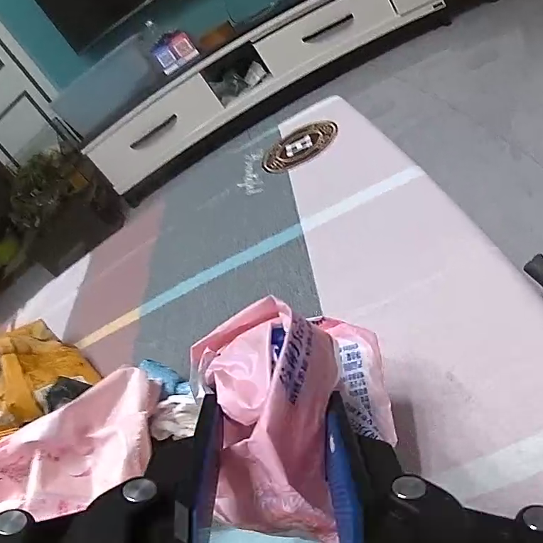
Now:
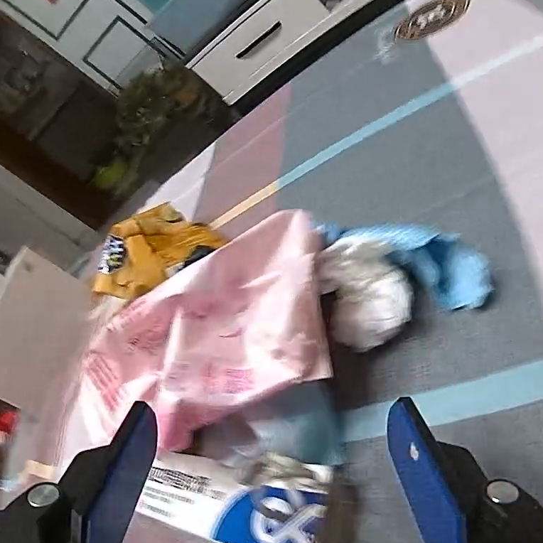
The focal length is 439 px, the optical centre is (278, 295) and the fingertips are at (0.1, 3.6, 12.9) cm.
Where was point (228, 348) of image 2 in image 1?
[78, 487]
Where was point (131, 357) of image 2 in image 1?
[1, 482]
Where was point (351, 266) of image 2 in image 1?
[182, 418]
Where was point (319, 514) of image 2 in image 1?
out of view
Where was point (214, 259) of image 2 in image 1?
[64, 413]
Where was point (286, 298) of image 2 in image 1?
[121, 452]
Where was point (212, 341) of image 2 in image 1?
[65, 480]
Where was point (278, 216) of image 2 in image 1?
[120, 373]
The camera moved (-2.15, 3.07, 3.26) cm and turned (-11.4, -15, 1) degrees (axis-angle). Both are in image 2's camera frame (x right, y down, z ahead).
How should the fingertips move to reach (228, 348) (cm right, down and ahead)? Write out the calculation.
Same point in image 1: (78, 487)
Lens distortion: too large to triangulate
Estimated depth ≈ 16.7 cm
Right of the camera = (x - centre x) · depth / focal length = (228 - 278) · 16.7 / 439 = -1.9 cm
Down from the camera = (y - centre y) · depth / focal length = (348 - 295) · 16.7 / 439 = 2.0 cm
From the fingertips = (right, down, depth) - fingertips = (-1.9, 2.0, 16.7) - (0.1, 3.6, 12.9) = (-2.0, -1.6, 3.8) cm
Would the fingertips close on that exact spot? no
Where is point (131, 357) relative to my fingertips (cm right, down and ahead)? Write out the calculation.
Same point in image 1: (1, 482)
Lens distortion: too large to triangulate
Estimated depth ≈ 19.5 cm
Right of the camera ≈ -6.8 cm
Down from the camera ≈ 2.9 cm
From the fingertips = (right, down, depth) - fingertips = (-6.8, 2.9, 19.5) - (0.1, 3.6, 12.9) = (-6.9, -0.7, 6.6) cm
Would the fingertips close on that exact spot? no
